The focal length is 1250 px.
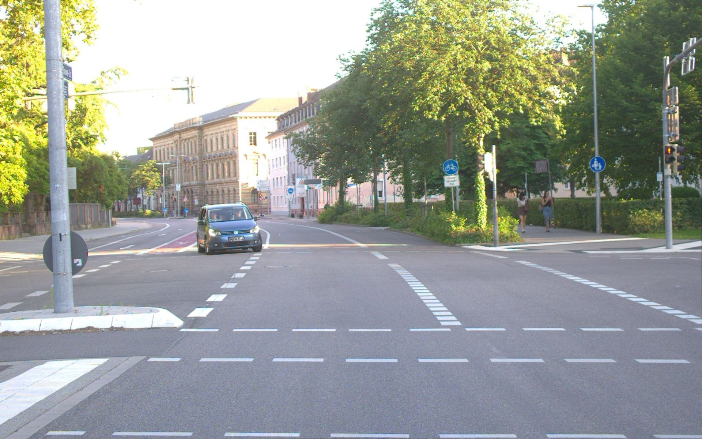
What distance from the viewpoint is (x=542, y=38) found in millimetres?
41663

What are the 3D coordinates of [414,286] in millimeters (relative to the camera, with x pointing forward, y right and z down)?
(22551, 1174, 1282)

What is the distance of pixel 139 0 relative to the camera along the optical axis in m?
41.2

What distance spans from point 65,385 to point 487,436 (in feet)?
12.9

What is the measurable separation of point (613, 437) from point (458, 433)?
1029 mm

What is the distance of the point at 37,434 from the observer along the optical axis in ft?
27.5

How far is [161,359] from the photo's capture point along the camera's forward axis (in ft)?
40.4

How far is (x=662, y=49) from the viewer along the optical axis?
48.6 meters

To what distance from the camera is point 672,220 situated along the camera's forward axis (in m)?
44.5

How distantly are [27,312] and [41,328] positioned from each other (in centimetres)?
372

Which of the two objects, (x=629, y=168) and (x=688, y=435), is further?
(x=629, y=168)

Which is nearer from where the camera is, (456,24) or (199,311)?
(199,311)

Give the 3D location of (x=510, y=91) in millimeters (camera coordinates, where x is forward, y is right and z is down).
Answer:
(42345, 5480, -4143)

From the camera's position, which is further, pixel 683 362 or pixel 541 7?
pixel 541 7

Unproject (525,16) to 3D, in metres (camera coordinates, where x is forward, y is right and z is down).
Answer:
(43.78, 6.20, -6.89)

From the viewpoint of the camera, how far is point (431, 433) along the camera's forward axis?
841cm

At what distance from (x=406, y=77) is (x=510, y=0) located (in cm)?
441

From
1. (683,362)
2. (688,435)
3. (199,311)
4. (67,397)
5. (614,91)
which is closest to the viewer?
(688,435)

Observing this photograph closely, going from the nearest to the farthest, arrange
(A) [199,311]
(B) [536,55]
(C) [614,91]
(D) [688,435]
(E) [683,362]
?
(D) [688,435] < (E) [683,362] < (A) [199,311] < (B) [536,55] < (C) [614,91]

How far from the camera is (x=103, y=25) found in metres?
39.4

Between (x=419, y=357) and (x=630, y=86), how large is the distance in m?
35.6

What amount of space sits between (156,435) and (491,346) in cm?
586

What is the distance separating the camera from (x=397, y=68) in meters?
42.7
